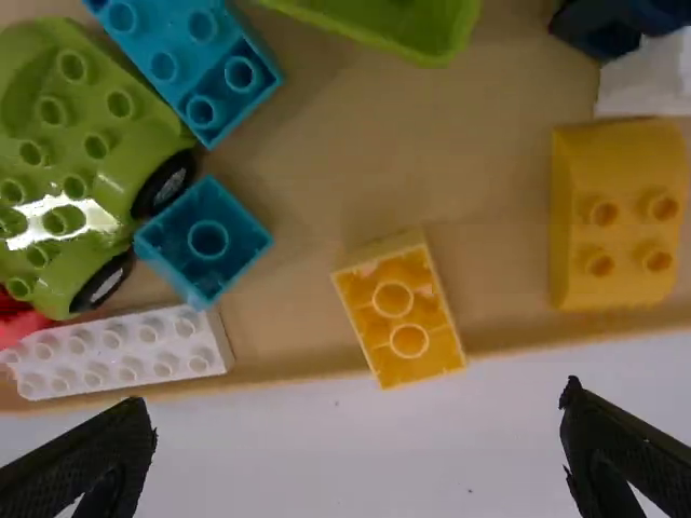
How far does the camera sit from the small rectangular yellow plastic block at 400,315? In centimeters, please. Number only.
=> 13.9
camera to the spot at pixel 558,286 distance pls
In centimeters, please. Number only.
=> 14.3
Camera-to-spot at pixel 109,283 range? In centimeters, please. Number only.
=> 15.5
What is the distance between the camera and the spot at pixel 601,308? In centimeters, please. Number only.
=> 14.1
